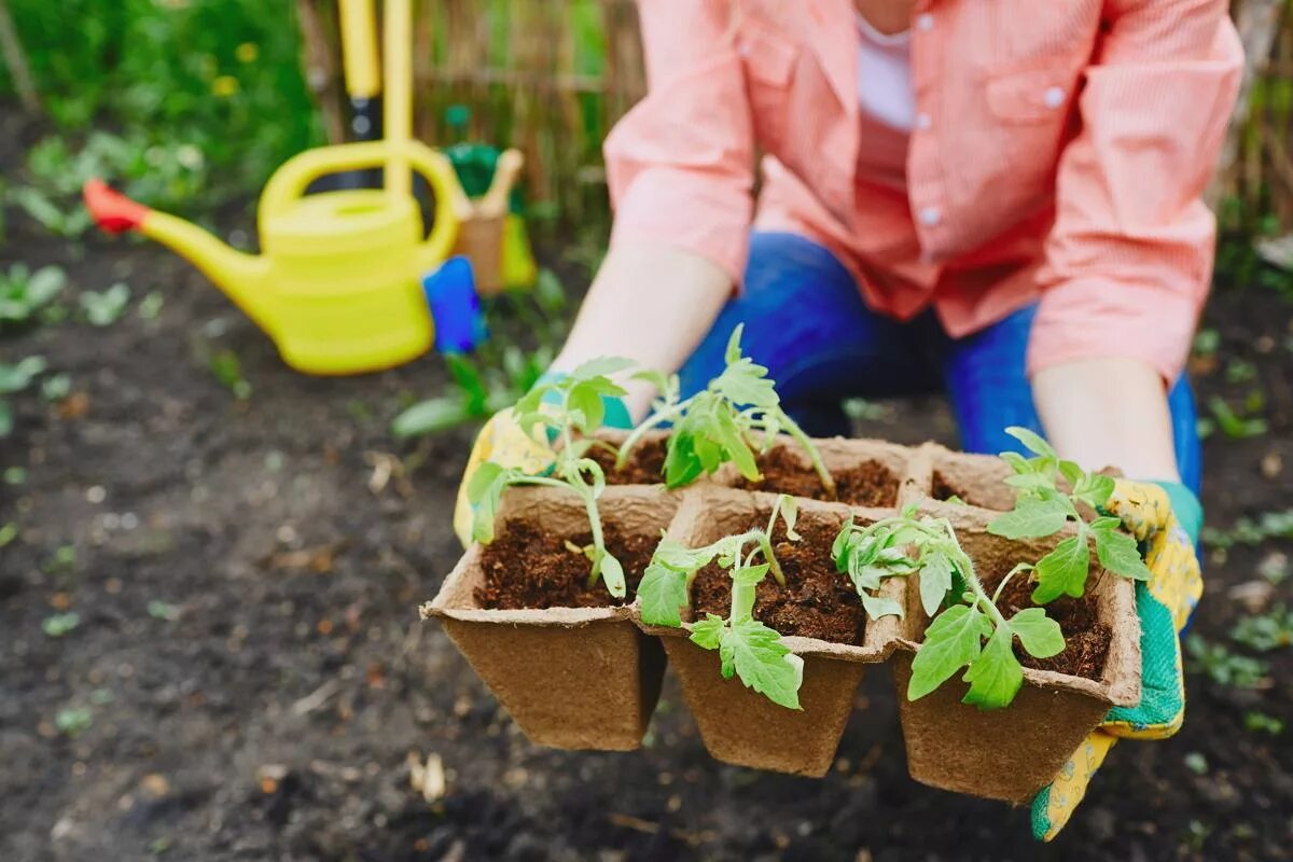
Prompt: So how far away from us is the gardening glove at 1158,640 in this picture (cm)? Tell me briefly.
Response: Around 77 cm.

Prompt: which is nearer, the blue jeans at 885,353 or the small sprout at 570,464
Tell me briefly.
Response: The small sprout, I think.

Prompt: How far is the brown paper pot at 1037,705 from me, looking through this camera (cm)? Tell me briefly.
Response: Roughly 73 cm from the viewpoint.

